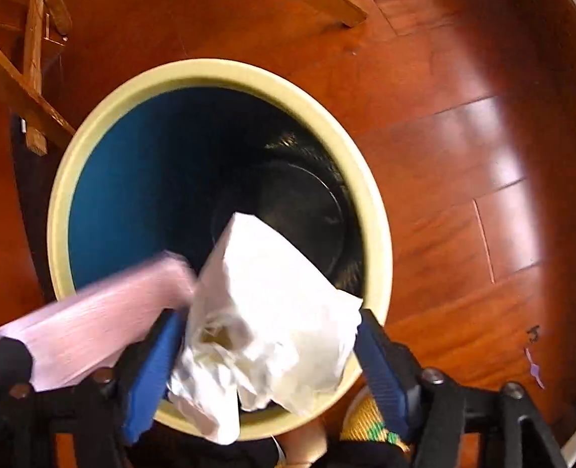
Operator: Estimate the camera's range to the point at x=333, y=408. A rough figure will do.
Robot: About 0.43 m
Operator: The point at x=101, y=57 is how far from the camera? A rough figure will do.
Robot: About 0.42 m
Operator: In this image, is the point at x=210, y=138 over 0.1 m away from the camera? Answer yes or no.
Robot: Yes
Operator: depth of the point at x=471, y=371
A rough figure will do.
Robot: About 0.37 m
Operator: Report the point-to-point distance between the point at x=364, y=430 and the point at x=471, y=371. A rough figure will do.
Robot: About 0.19 m
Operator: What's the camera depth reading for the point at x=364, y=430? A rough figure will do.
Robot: About 0.35 m
